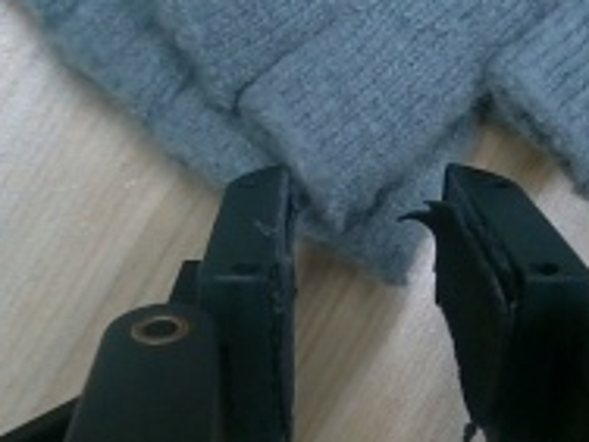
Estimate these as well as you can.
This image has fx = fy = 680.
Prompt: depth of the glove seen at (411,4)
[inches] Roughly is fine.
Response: 5 inches

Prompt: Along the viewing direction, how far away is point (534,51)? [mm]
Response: 117 millimeters

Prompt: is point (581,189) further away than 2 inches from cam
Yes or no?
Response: Yes

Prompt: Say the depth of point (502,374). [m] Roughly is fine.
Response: 0.08 meters

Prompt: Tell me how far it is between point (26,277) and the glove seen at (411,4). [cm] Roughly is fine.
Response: 8 centimeters

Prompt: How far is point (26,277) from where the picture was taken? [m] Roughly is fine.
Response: 0.11 meters

